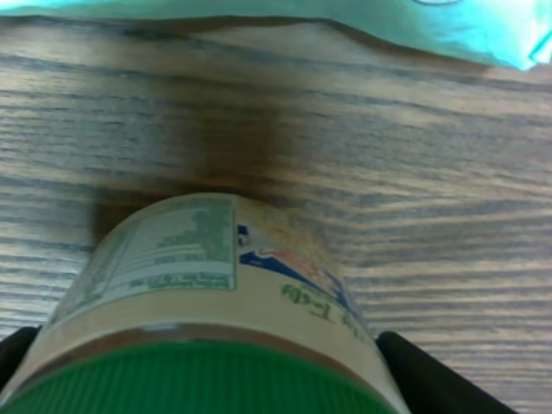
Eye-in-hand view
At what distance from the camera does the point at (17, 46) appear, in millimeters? 93 mm
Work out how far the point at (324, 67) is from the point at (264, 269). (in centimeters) 5.0 cm
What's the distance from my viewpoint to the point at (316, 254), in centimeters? 10.2 cm
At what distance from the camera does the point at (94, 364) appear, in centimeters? 5.8 cm
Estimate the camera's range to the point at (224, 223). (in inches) 3.7 in
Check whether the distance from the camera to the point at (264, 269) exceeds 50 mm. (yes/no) yes
